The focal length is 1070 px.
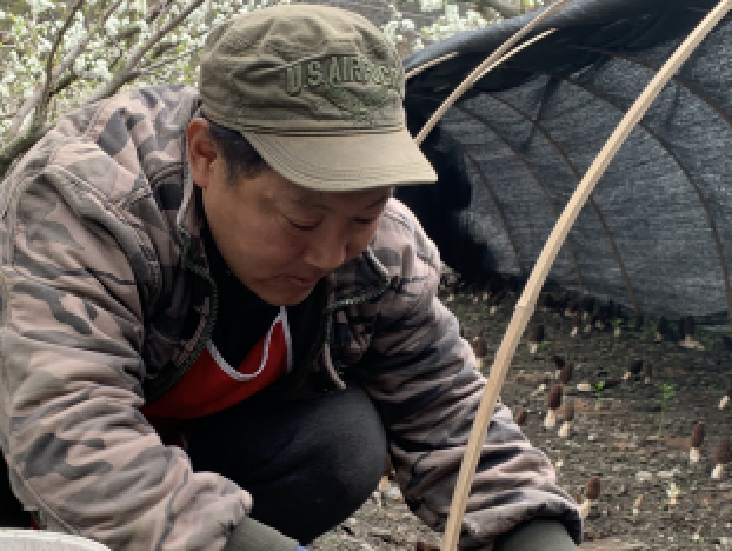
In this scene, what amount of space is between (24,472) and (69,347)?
0.81ft

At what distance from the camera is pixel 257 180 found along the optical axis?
2082 millimetres

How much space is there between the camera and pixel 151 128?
7.55 ft

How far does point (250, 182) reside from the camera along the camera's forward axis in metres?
2.09

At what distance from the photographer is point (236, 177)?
83.3 inches

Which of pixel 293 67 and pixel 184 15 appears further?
pixel 184 15

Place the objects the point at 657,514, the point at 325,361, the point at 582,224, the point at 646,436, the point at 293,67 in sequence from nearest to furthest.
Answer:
the point at 293,67
the point at 325,361
the point at 657,514
the point at 646,436
the point at 582,224

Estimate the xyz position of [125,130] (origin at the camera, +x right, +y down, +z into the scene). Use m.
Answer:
(-0.52, -0.31, 2.29)

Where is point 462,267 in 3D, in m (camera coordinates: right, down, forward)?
(0.86, -0.06, 9.80)

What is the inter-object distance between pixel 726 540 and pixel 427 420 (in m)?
2.33

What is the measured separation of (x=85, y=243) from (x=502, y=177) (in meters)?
7.05

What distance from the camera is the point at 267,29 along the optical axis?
2081 millimetres

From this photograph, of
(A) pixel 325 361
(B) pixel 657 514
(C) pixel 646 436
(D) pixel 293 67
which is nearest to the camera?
(D) pixel 293 67

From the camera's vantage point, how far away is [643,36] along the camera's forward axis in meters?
5.27

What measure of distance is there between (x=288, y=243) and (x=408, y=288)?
497mm

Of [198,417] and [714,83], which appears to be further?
[714,83]

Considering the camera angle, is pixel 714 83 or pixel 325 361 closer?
pixel 325 361

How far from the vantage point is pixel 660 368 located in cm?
690

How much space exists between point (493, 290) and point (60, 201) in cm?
744

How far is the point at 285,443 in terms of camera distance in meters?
2.67

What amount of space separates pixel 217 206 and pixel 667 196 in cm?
530

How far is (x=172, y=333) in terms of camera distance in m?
2.32

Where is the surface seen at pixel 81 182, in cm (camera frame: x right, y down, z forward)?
(-57, -18, 211)
